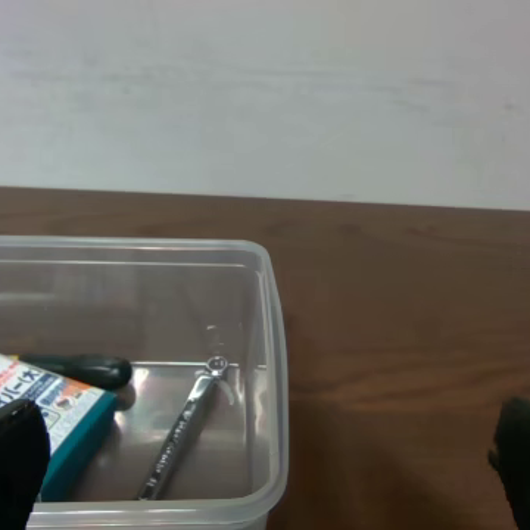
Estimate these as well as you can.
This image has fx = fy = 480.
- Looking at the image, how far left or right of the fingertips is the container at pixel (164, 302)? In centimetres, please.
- left by 6.7 centimetres
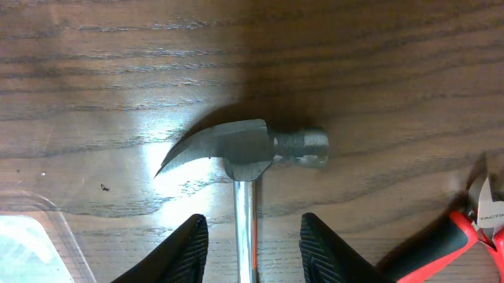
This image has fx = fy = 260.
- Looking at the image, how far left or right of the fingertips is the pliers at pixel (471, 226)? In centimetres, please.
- right by 9.8 centimetres
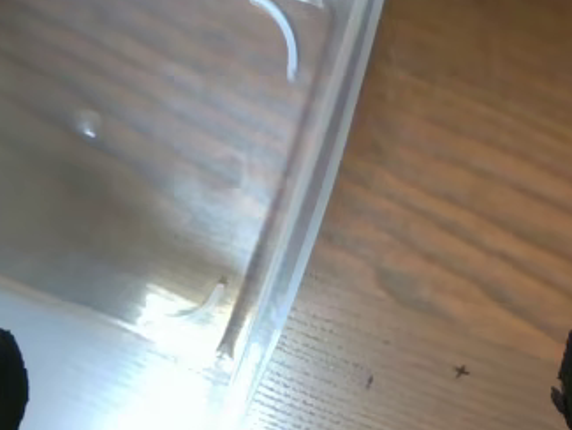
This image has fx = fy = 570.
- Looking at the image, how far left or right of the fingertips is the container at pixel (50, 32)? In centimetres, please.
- left by 9.9 centimetres
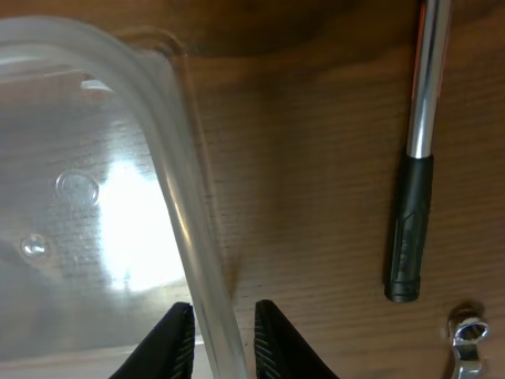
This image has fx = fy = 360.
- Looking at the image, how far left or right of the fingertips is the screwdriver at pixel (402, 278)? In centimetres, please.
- right by 9.2 centimetres
